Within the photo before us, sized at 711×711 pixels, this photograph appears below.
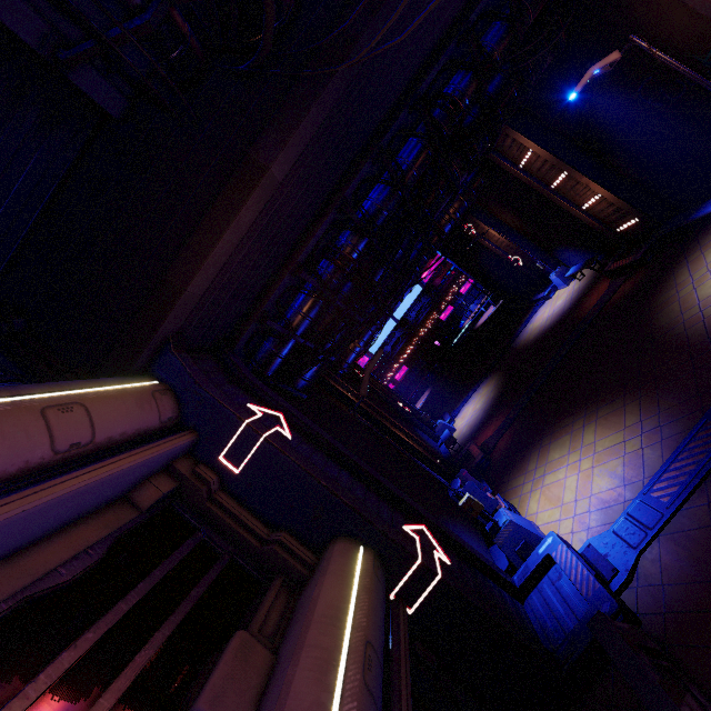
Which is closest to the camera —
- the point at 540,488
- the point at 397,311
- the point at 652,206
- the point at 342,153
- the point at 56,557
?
the point at 56,557

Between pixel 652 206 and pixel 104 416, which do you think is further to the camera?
pixel 652 206

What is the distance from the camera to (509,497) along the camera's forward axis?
11555 millimetres

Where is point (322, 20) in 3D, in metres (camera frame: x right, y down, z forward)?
(-0.55, -5.61, 5.95)

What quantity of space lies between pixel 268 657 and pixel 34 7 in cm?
890

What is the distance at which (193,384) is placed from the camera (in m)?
6.49

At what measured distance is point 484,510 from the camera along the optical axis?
10.1 meters

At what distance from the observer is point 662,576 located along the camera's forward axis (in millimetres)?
5910

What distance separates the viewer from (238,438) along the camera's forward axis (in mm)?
6406

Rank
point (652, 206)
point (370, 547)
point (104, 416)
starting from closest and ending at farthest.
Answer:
point (104, 416) → point (370, 547) → point (652, 206)

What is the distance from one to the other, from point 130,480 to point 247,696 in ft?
10.0

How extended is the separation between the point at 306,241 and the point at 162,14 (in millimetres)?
4565

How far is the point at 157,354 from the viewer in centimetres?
657

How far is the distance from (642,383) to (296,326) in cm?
949

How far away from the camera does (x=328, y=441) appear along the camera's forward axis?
838 centimetres

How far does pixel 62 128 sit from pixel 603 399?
1420 cm

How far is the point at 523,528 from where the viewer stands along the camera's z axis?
8758mm

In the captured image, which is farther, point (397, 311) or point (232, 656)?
point (397, 311)

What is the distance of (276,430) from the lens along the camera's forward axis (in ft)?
24.7

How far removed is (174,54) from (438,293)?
126ft

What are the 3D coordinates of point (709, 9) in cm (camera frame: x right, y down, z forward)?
(768, -751, 771)

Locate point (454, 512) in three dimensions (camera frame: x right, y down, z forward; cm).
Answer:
(324, 512, 1158)

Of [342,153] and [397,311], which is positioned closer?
[342,153]
